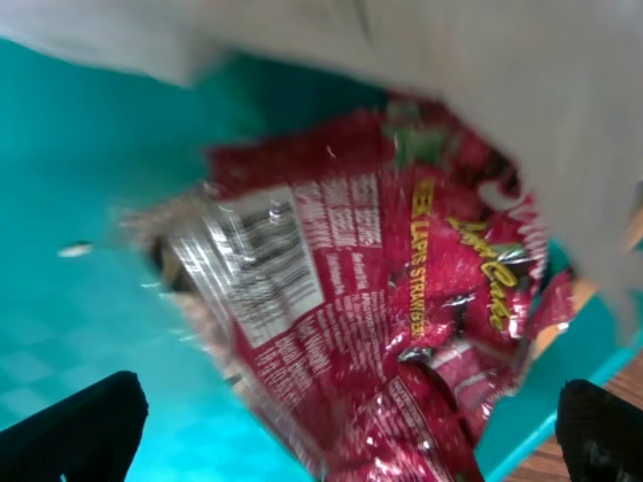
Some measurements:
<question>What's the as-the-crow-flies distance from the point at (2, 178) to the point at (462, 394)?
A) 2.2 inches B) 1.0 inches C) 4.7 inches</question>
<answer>C) 4.7 inches</answer>
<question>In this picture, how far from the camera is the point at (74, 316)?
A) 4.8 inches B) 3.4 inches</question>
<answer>A) 4.8 inches</answer>
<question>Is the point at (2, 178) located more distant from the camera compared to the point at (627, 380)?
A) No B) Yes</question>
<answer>A) No</answer>
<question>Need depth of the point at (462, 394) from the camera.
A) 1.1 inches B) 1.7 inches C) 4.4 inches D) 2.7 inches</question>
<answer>C) 4.4 inches</answer>
